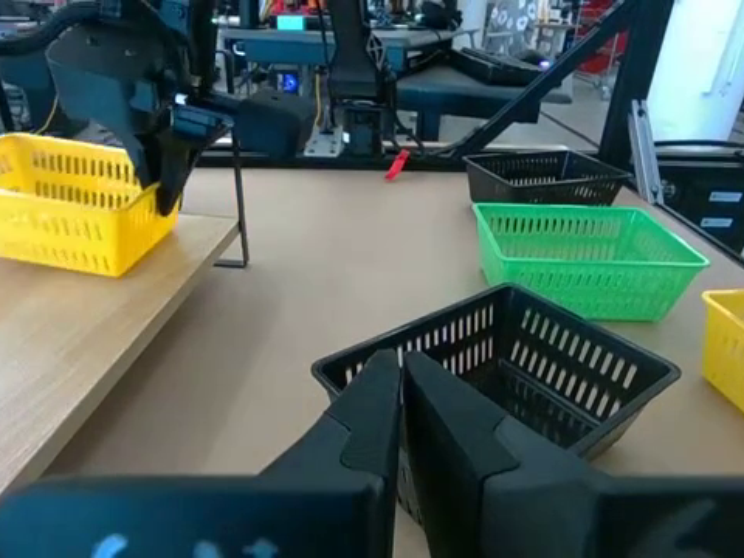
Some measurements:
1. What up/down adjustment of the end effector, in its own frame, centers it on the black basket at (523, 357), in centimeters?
down 11.0 centimeters
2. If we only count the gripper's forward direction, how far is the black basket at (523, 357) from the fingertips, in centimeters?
about 21.2 centimeters
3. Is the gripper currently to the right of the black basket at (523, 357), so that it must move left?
nope
